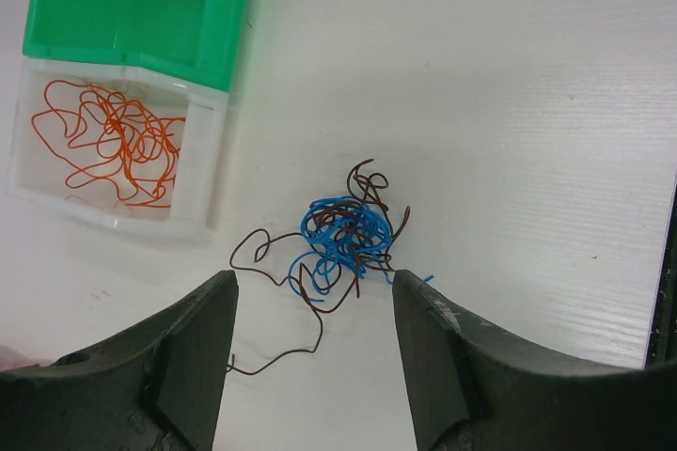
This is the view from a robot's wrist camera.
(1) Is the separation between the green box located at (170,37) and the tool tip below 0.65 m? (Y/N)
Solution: Y
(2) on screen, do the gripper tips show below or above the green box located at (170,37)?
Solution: below
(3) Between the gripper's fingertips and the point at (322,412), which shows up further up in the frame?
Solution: the gripper's fingertips
